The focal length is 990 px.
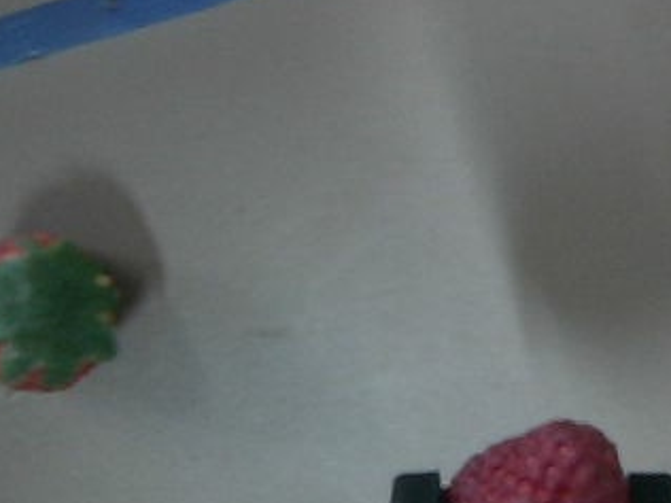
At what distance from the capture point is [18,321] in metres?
0.192

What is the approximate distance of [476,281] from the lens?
198 millimetres

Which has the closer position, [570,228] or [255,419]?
[570,228]

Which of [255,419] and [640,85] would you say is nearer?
[640,85]

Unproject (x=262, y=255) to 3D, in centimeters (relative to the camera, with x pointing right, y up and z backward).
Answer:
(-1.5, -0.1, -20.7)

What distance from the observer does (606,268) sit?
0.191m

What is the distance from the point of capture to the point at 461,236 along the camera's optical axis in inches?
7.72

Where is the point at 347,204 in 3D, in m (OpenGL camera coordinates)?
(0.002, 0.009, -0.200)

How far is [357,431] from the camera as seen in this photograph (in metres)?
0.213

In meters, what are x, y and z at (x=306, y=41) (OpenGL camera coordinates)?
(-0.006, 0.041, -0.193)

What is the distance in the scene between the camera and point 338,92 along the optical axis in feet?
0.637

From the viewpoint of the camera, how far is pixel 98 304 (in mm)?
201

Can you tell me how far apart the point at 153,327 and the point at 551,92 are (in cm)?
9.8

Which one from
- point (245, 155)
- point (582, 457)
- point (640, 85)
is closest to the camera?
point (582, 457)

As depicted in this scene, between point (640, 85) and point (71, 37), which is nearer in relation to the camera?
point (640, 85)

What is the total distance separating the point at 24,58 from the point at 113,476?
93 millimetres

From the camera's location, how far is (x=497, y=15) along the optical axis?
0.183 metres

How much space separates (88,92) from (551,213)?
0.097 m

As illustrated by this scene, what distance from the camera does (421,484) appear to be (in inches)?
6.16

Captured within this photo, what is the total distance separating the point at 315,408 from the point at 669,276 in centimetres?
7.9

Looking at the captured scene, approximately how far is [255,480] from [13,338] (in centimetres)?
6.1

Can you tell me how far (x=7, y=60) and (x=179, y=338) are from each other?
67mm

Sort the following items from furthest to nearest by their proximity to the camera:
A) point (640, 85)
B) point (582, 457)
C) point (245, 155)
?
1. point (245, 155)
2. point (640, 85)
3. point (582, 457)
